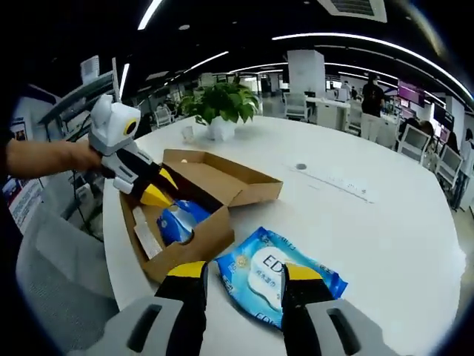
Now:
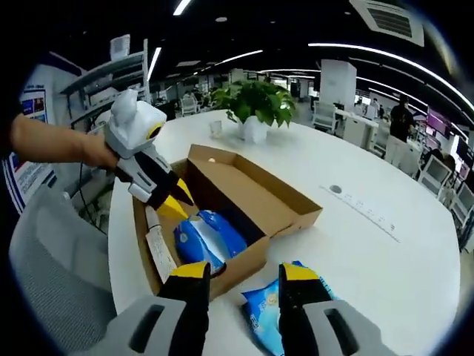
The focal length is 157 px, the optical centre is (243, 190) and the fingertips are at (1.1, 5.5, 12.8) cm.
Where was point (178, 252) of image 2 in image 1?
[162, 237]
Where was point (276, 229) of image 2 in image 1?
[231, 198]
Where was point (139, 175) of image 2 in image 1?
[121, 169]
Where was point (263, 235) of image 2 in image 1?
[221, 205]
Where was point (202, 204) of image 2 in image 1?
[178, 196]
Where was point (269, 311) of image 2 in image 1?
[240, 273]
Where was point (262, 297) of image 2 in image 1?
[231, 258]
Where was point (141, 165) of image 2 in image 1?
[122, 159]
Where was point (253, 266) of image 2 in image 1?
[222, 236]
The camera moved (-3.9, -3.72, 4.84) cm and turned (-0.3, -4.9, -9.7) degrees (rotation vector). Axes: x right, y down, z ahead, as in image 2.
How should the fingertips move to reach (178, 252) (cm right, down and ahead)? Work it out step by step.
Match in image 1: (162, 237)
Lens distortion: too large to triangulate
Estimated depth ≈ 24.8 cm
Right of the camera ≈ -11.7 cm
Down from the camera ≈ 11.0 cm
Offset = (right, down, depth) - fingertips = (-11.7, 11.0, 24.8) - (1.1, 5.5, 12.8) = (-12.8, 5.5, 12.0) cm
Is that point where the fingertips would close? no
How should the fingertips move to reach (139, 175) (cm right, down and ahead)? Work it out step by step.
Match in image 1: (121, 169)
Lens distortion: too large to triangulate
Estimated depth ≈ 17.7 cm
Right of the camera ≈ -14.0 cm
Down from the camera ≈ -2.1 cm
Offset = (right, down, depth) - fingertips = (-14.0, -2.1, 17.7) - (1.1, 5.5, 12.8) = (-15.1, -7.6, 4.9) cm
Is that point where the fingertips would close? no
